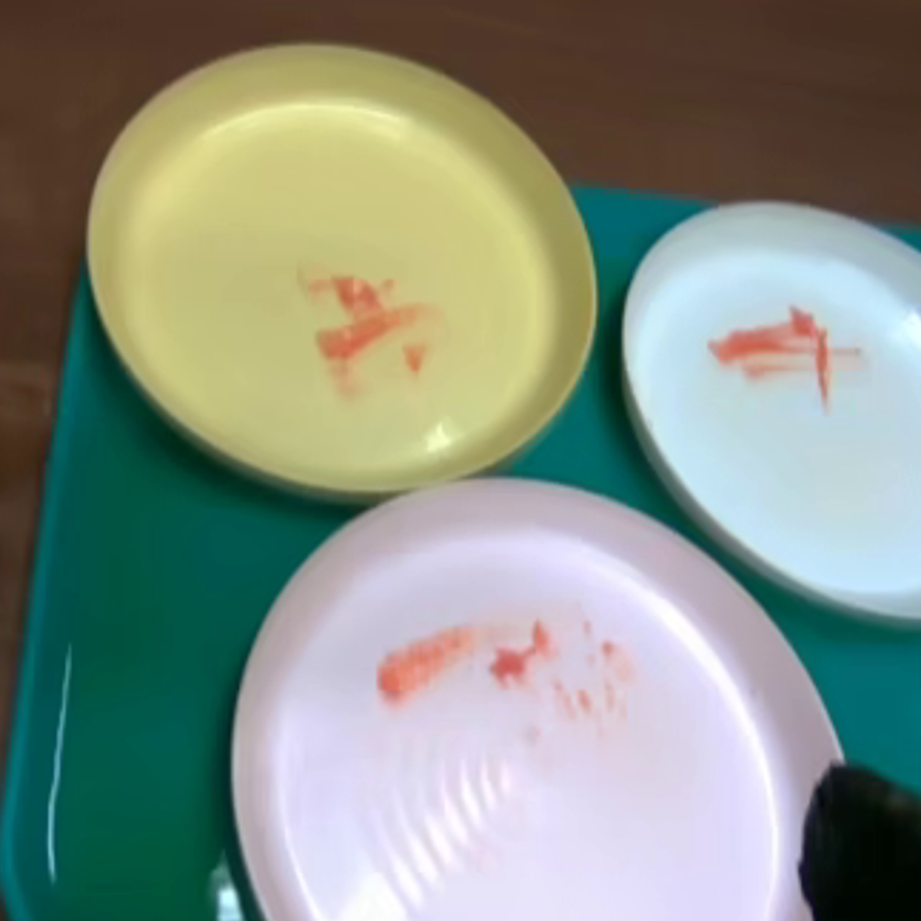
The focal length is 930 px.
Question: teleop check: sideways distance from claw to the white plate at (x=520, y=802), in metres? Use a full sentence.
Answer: The lateral offset of the white plate at (x=520, y=802) from the gripper fingertips is 0.050 metres to the right.

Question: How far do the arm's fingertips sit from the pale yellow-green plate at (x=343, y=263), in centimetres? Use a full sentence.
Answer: The pale yellow-green plate at (x=343, y=263) sits 27.6 centimetres from the gripper's fingertips.

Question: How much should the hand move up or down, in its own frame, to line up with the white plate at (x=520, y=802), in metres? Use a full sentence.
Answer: The up/down move of the end effector in its own frame that lines it up with the white plate at (x=520, y=802) is 0.140 metres down.

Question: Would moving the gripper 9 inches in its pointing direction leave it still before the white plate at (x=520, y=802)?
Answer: no

